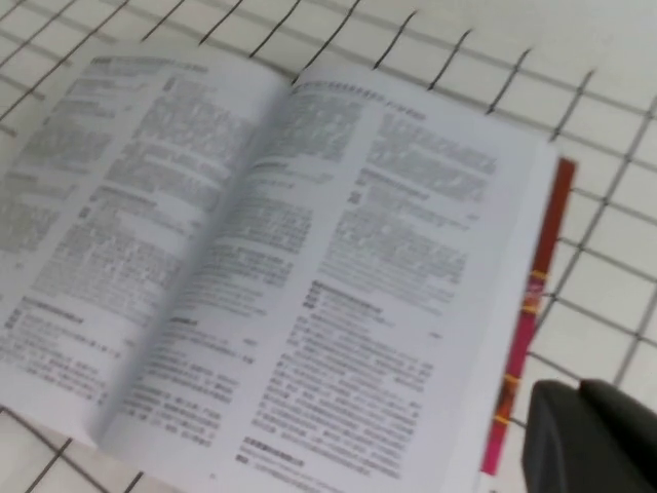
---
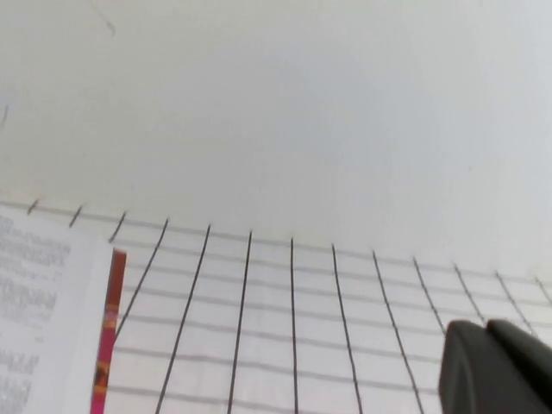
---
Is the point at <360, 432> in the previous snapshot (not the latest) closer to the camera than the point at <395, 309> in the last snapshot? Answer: Yes
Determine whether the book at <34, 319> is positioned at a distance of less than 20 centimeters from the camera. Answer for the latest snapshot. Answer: No
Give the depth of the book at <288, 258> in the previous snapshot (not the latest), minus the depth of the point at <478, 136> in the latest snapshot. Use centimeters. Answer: -16.4 centimeters
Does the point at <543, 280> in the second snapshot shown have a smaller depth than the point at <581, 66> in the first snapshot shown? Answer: No
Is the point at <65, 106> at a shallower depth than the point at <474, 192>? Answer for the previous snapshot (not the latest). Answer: No
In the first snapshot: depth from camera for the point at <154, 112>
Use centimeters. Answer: Roughly 51.6 centimeters
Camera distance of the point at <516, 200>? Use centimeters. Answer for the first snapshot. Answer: Roughly 40.9 centimeters
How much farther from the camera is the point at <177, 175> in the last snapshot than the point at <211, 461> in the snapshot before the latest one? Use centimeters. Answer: 26.0 centimeters
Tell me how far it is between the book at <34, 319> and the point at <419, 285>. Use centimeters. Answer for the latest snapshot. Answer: Roughly 39.3 centimeters
